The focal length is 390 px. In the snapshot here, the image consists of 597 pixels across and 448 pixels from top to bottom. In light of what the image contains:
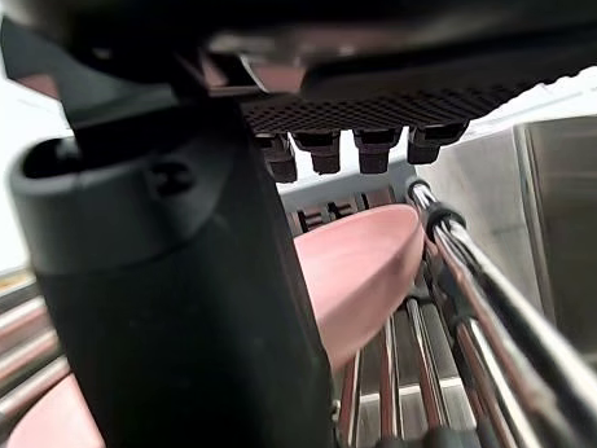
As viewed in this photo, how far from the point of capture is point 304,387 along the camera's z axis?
0.206 feet

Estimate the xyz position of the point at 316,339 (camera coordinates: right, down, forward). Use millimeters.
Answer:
(4, 23, 75)

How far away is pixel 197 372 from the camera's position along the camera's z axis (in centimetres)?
5.1

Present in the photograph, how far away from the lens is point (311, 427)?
0.06m

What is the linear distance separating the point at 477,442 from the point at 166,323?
0.189ft

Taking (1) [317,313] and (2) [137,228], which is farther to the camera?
(1) [317,313]

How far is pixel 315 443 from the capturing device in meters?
0.06

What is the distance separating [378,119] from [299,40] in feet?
0.11

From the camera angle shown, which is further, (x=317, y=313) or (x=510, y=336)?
(x=317, y=313)

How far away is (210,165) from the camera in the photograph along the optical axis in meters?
0.05

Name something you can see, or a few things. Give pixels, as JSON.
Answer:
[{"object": "cup", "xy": [369, 262]}]

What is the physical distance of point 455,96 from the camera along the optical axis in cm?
6.7

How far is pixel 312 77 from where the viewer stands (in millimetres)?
58

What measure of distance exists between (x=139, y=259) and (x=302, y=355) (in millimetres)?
31

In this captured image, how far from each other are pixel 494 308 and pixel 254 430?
0.04 meters

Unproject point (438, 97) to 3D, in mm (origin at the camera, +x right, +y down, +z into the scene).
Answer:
(24, -22, 67)

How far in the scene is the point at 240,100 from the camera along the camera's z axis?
6.7 cm
